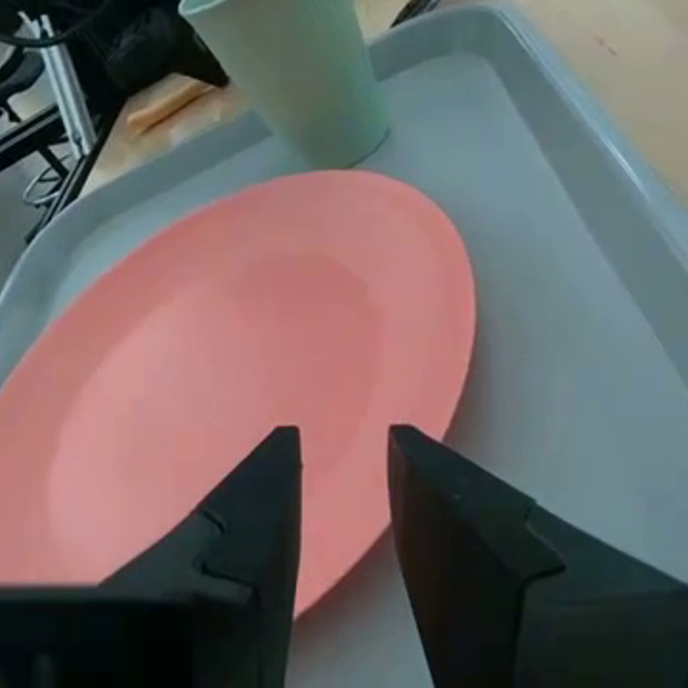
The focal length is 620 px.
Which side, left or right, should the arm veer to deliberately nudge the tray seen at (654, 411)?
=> Right
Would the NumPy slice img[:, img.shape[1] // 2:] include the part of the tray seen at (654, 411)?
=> Yes
